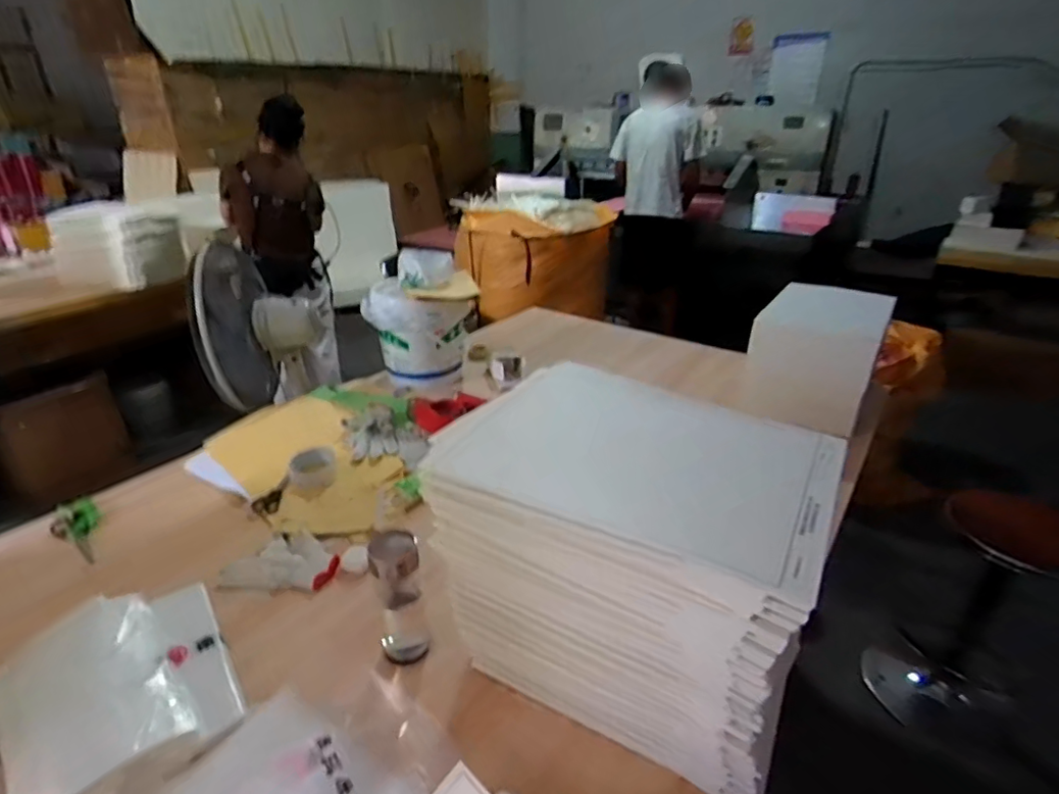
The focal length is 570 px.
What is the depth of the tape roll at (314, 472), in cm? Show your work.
Opposite edges: (288, 470), (336, 470)
Actual span across the line of sight ≈ 9.4 cm
Span in the image = 336 − 288 = 48 px
Depth = focal length × actual span ÷ span in the image = 570 × 9.4 ÷ 48 = 111.6 cm
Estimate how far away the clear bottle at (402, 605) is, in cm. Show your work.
Opposite edges: (390, 529), (407, 664)
Actual span across the line of sight ≈ 18.3 cm
Span in the image = √((407 − 390)² + (664 − 529)²) = 136 px
Depth = focal length × actual span ÷ span in the image = 570 × 18.3 ÷ 136 = 76.7 cm
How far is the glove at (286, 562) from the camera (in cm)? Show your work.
Opposite edges: (220, 572), (338, 568)
Actual span across the line of sight ≈ 19.3 cm
Span in the image = √((338 − 220)² + (572 − 568)²) = 118 px
Depth = focal length × actual span ÷ span in the image = 570 × 19.3 ÷ 118 = 93.2 cm
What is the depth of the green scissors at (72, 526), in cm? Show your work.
Opposite edges: (88, 496), (88, 563)
Actual span across the line of sight ≈ 12.1 cm
Span in the image = 563 − 496 = 67 px
Depth = focal length × actual span ÷ span in the image = 570 × 12.1 ÷ 67 = 102.9 cm
